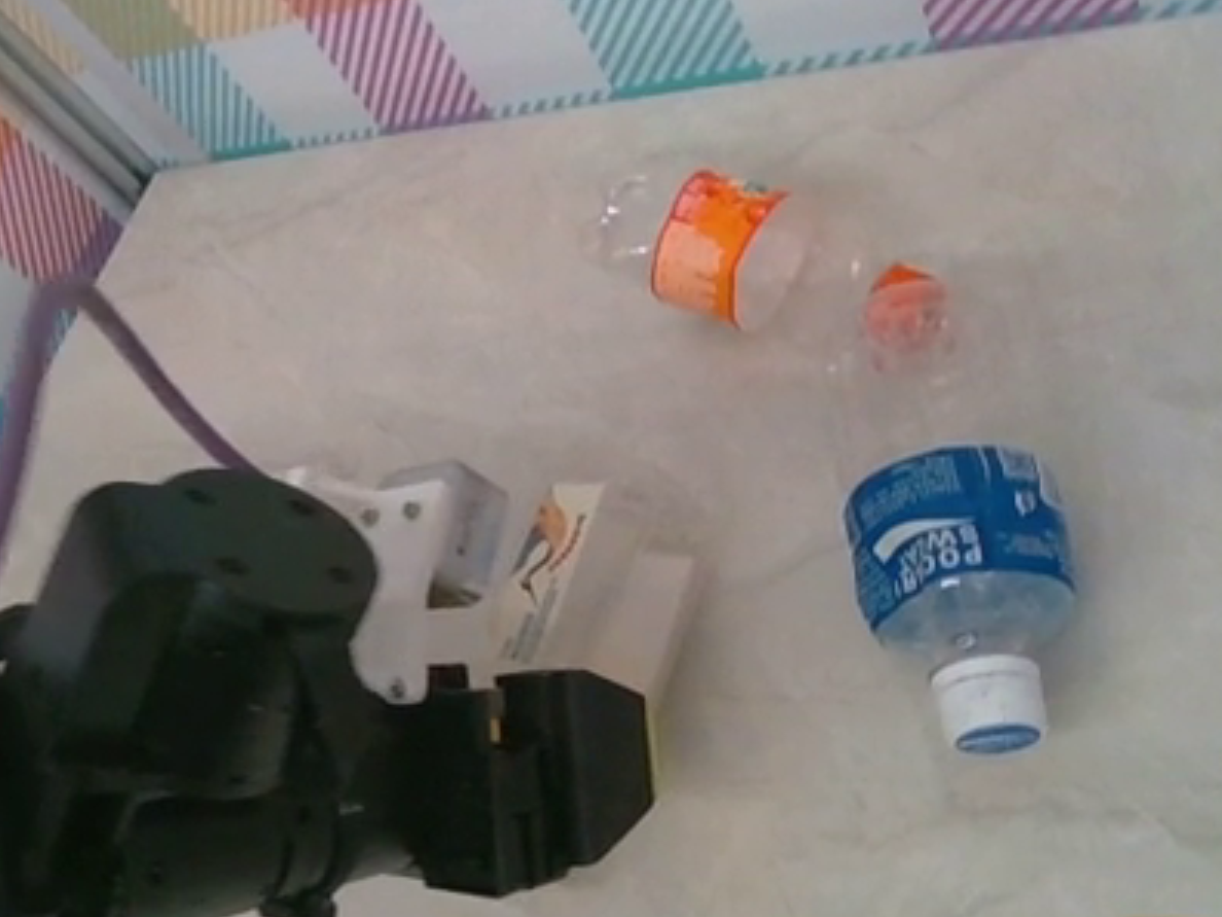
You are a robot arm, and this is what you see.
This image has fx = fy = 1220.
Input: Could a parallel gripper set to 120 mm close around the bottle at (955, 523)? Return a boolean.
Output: True
